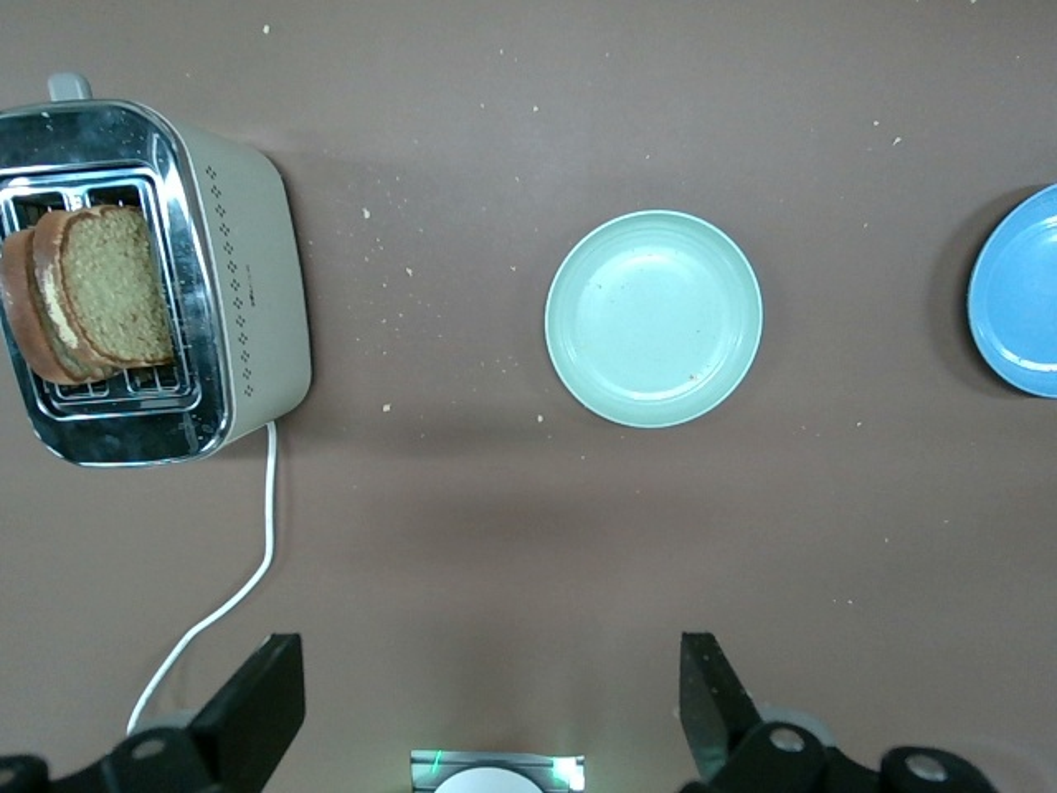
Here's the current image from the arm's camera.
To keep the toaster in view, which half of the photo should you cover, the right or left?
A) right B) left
A
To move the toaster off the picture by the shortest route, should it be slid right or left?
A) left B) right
A
